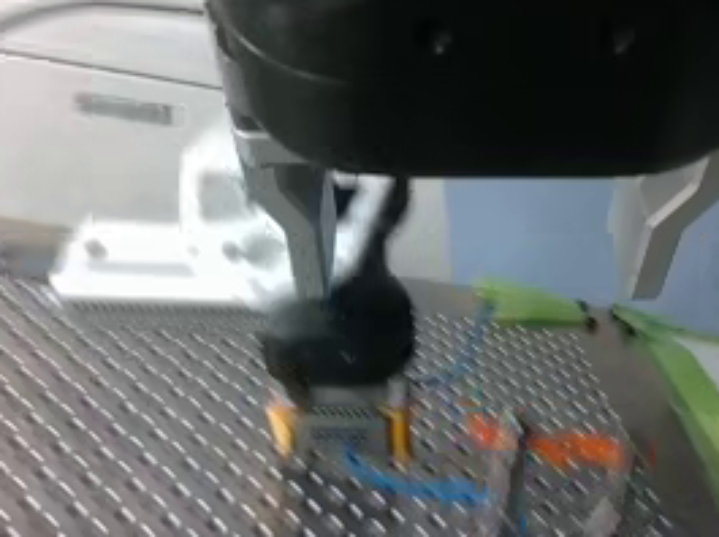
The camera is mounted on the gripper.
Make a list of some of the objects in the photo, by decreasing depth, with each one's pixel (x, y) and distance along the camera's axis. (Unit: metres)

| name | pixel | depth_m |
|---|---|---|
| green tape | [516, 305] | 0.637 |
| blue tape | [465, 362] | 0.542 |
| blue tape | [443, 489] | 0.417 |

